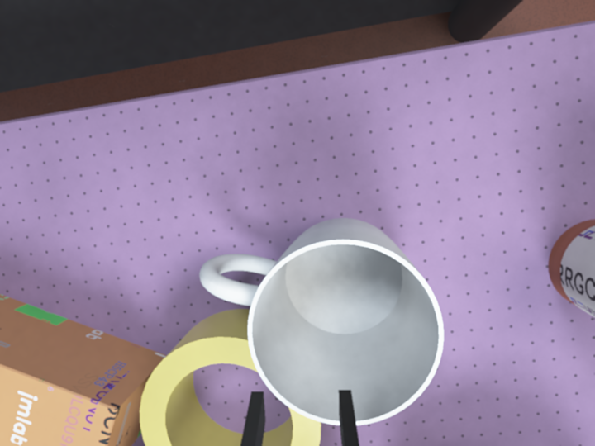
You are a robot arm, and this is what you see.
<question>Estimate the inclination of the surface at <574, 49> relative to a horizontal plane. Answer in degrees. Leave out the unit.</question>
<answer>0</answer>
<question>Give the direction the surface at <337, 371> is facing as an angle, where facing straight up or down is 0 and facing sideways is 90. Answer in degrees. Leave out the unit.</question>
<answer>88</answer>
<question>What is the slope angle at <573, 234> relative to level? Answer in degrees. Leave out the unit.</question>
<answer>90</answer>
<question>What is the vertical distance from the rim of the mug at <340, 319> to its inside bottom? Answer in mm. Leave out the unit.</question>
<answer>93</answer>
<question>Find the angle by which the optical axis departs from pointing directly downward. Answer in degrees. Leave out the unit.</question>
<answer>10</answer>
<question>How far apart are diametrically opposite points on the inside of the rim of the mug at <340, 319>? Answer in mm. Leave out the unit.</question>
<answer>80</answer>
